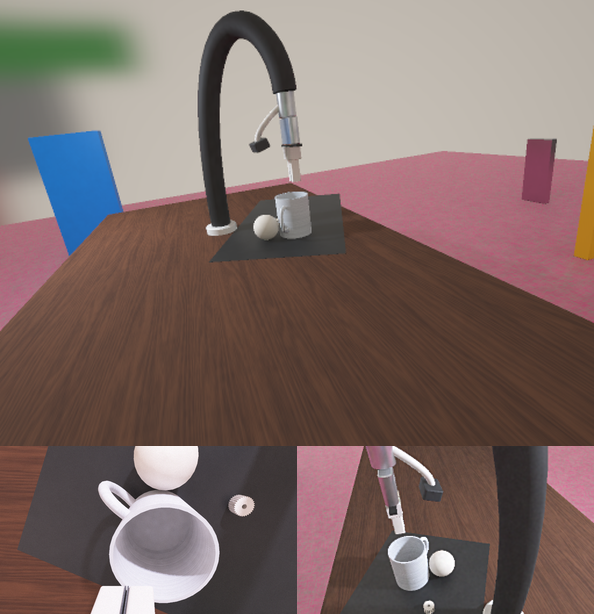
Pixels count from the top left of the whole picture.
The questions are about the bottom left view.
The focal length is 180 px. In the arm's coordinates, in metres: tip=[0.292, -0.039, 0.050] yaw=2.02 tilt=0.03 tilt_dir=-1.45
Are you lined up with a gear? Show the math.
Gear: at (238, 503)
Where the gripper would land: (140, 528)
Gap right in the image ≈ 0.119 m
Gap up in the image ≈ 0.038 m
Image right, in the arm's axes = (cos(yaw), sin(yaw)) = (cos(2.02), sin(2.02)) = (-0.434, 0.901)
Image up, in the arm's axes = (-sin(yaw), cos(yaw)) = (-0.901, -0.434)
Move = gap right × image right + gap up × image up = 0.119 × (-0.434, 0.901) + 0.038 × (-0.901, -0.434) = (-0.086, 0.091) m
Goal = tip + move = (0.292, -0.039) + (-0.086, 0.091) = (0.206, 0.052) m
Length of the move = √((-0.086)² + 0.091²) = 0.125 m
Lined up (within 0.02 m)? 0.125 ≥ 0.02, so no
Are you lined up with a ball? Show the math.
Ball: at (165, 465)
Where the gripper would land: (140, 528)
Gap right in the image ≈ 0.026 m
Gap up in the image ≈ 0.079 m
Image right, in the arm's axes = (cos(yaw), sin(yaw)) = (cos(2.02), sin(2.02)) = (-0.434, 0.901)
Image up, in the arm's axes = (-sin(yaw), cos(yaw)) = (-0.901, -0.434)
Move = gap right × image right + gap up × image up = 0.026 × (-0.434, 0.901) + 0.079 × (-0.901, -0.434) = (-0.082, -0.011) m
Goal = tip + move = (0.292, -0.039) + (-0.082, -0.011) = (0.210, -0.050) m
Length of the move = √((-0.082)² + (-0.011)²) = 0.083 m
Lined up (within 0.02 m)? 0.083 ≥ 0.02, so no
